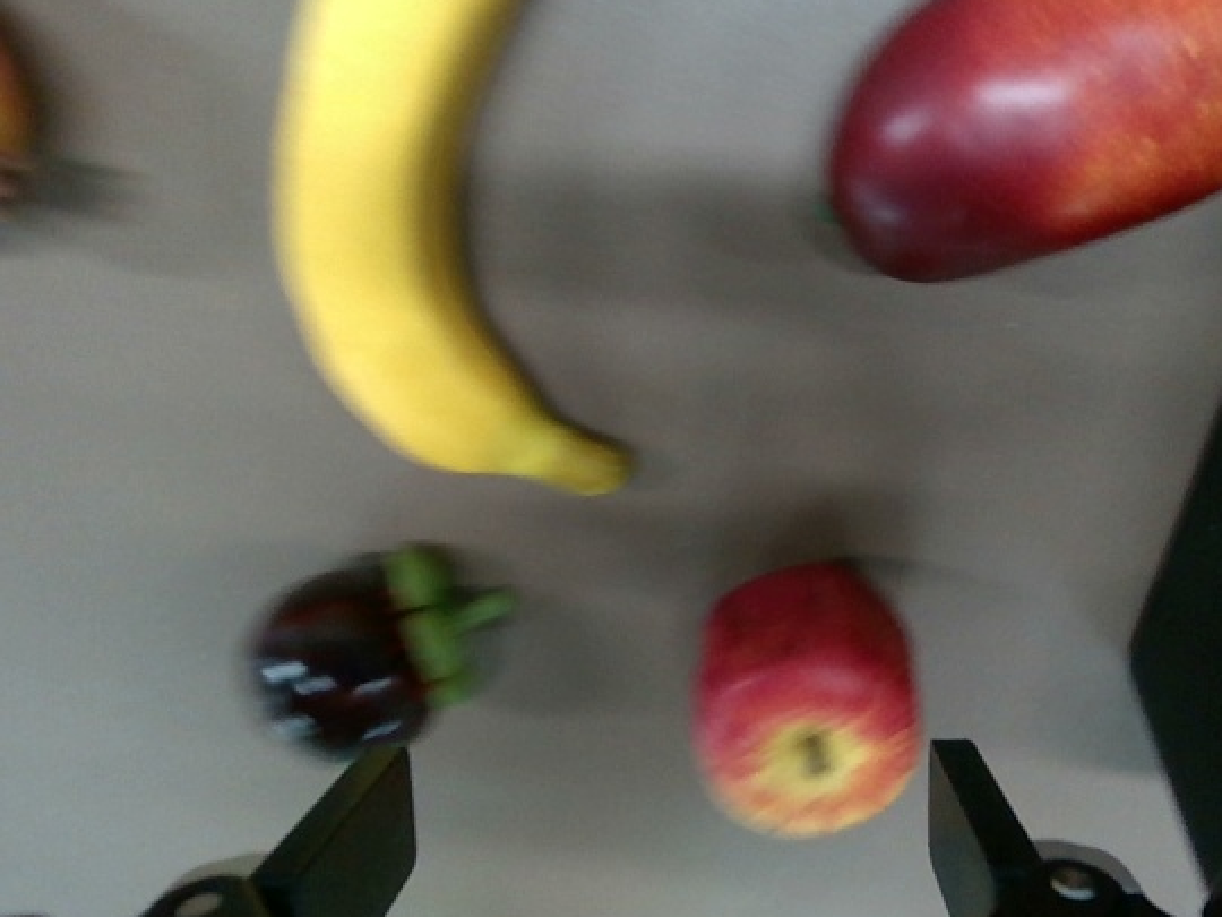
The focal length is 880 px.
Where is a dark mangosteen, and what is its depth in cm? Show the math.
Position in the image: (340, 646)
Opposite edges: (323, 574), (434, 709)
Span in the image = √((434 − 323)² + (709 − 574)²) = 175 px
Actual span ≈ 5.4 cm
Depth = focal length × actual span ÷ span in the image = 880 × 5.4 ÷ 175 = 27.2 cm
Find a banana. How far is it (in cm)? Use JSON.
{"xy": [394, 195], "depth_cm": 20.9}
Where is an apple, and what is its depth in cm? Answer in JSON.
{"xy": [806, 700], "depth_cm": 23.3}
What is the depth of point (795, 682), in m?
0.233
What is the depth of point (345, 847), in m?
0.123
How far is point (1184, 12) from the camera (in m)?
0.164
